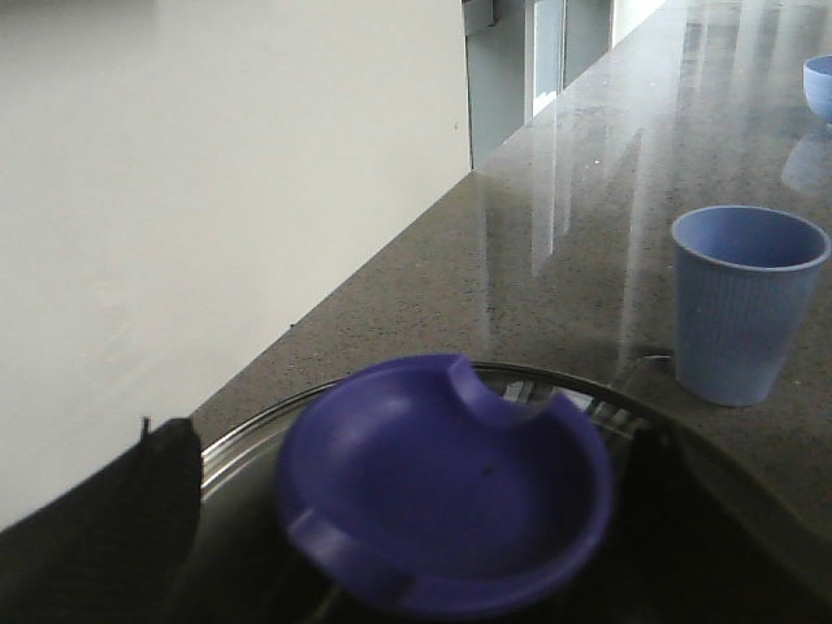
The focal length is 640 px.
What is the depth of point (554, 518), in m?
0.125
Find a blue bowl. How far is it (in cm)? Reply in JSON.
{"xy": [451, 501], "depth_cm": 13.2}
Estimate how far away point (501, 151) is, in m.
0.821
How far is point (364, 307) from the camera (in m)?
0.523
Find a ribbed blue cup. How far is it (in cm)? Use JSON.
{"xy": [735, 308], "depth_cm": 36.0}
